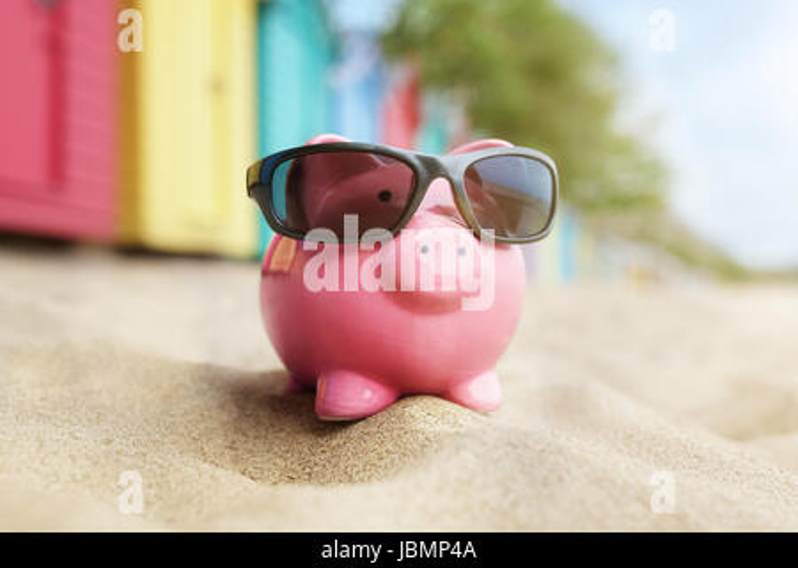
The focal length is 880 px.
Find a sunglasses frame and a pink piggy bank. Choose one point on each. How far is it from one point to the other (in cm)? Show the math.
Sunglasses frame: pixel (417, 192), depth ≈ 37.7 cm
Pink piggy bank: pixel (396, 313), depth ≈ 37.6 cm
Gap in the image plane ≈ 5.3 cm
Depth gap = 37.7 − 37.6 = 0.1 cm
Straight-line distance = √(gap in the image plane² + depth gap²) = √(5.3² + 0.1²) = 5.3 cm
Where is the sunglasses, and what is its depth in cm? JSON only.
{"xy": [403, 189], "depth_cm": 38.1}
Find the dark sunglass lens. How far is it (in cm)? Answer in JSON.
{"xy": [341, 192], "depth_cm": 38.6}
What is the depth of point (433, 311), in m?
0.378
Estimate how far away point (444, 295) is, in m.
0.372
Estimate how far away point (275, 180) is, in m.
0.387
